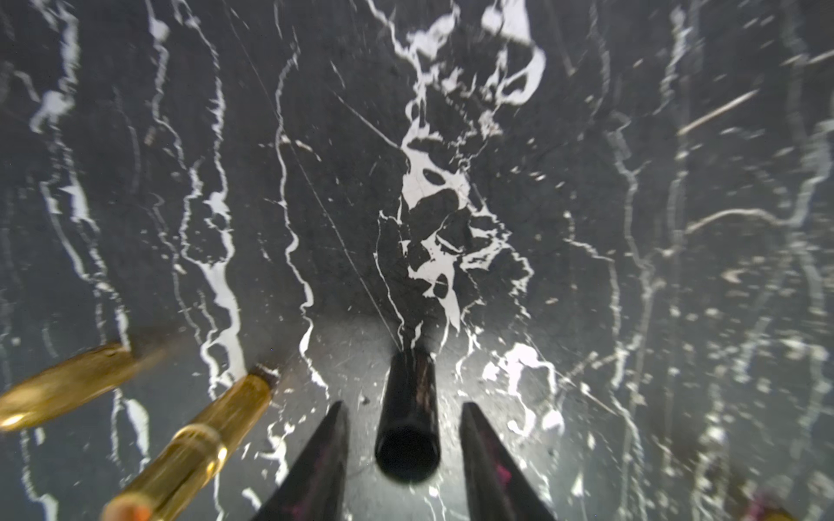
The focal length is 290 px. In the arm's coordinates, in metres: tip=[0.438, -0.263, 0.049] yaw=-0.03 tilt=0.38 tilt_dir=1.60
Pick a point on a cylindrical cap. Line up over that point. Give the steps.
Cylindrical cap: at (408, 420)
Where the gripper would land: (408, 419)
Error right in the picture ≈ 0.000 m
Error up in the picture ≈ 0.003 m
Picture right, in the arm's axes = (cos(yaw), sin(yaw)) = (cos(-0.03), sin(-0.03)) = (1.000, -0.030)
Picture up, in the arm's axes = (-sin(yaw), cos(yaw)) = (0.030, 1.000)
Move = error right × picture right + error up × picture up = 0.000 × (1.000, -0.030) + 0.003 × (0.030, 1.000) = (0.000, 0.003) m
Target = tip + move = (0.438, -0.263) + (0.000, 0.003) = (0.438, -0.260) m
Distance to move = √(0.000² + 0.003²) = 0.003 m
Already lined up (within 0.02 m)? 0.003 < 0.02, so yes
